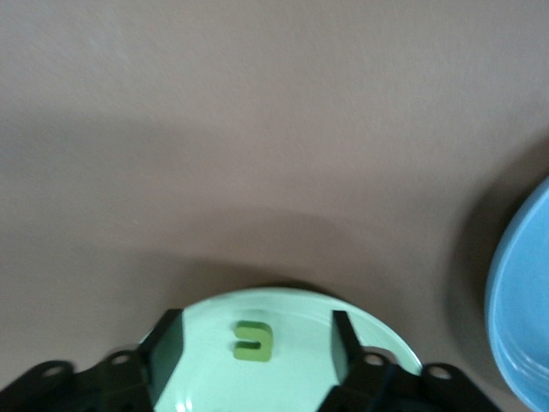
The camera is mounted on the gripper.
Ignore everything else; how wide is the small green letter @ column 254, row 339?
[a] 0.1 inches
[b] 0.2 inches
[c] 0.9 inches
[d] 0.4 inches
c
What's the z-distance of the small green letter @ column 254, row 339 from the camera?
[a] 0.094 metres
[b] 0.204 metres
b
